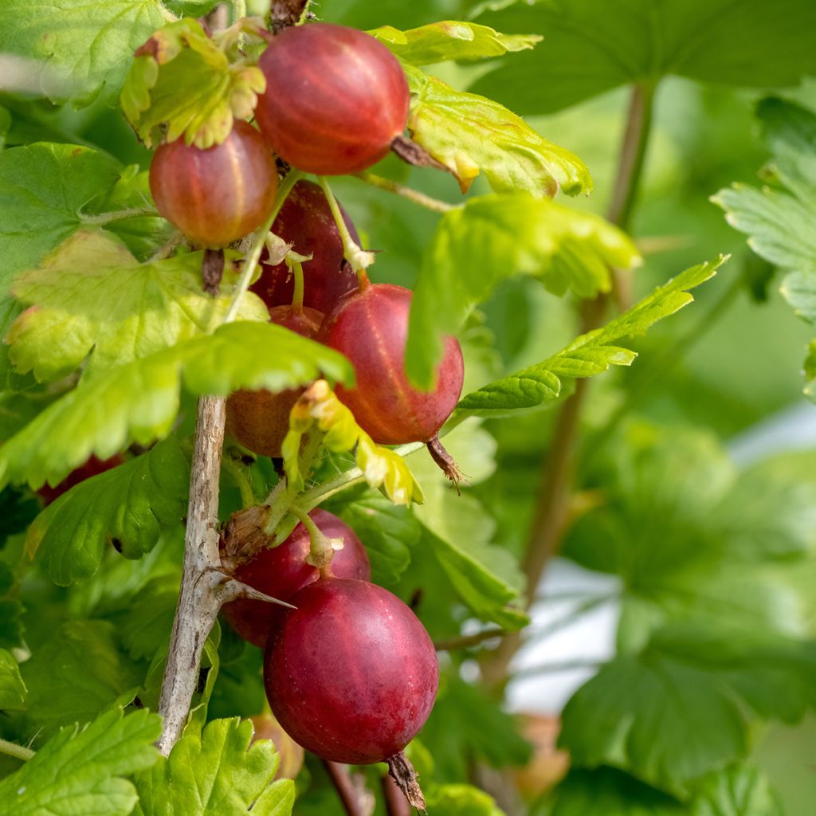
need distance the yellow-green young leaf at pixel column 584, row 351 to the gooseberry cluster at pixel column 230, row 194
roughly 4.7 centimetres
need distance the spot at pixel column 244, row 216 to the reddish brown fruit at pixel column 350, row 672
roughly 4.5 centimetres
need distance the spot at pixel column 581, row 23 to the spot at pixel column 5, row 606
roughly 13.1 centimetres
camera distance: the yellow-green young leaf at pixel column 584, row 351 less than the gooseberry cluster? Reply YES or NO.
NO
